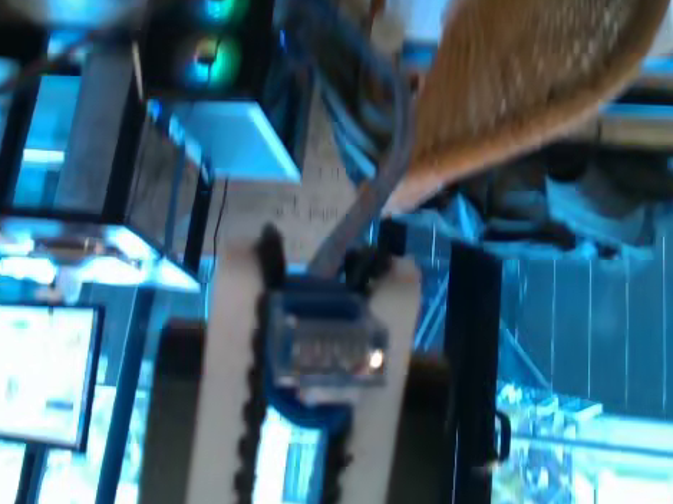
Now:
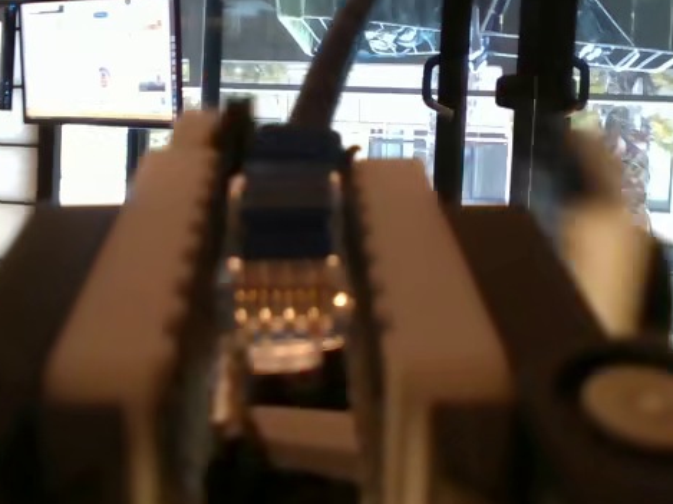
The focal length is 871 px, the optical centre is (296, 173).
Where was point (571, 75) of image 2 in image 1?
[493, 427]
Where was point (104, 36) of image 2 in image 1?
[20, 345]
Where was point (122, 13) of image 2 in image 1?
[43, 325]
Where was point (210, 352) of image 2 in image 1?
on the gripper
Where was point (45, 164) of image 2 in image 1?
out of view
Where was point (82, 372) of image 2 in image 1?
on the gripper
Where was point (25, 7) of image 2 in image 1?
out of view
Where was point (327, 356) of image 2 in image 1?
on the gripper
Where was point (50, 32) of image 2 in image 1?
out of view
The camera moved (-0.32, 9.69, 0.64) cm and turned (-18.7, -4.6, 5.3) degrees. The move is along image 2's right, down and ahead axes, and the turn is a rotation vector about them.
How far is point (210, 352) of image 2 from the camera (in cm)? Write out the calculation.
Match in image 1: it moves with the camera, so can't triangulate
Depth ≈ 7.8 cm
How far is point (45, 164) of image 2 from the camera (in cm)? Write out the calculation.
Match in image 1: out of view, so can't triangulate
Depth ≈ 237.4 cm
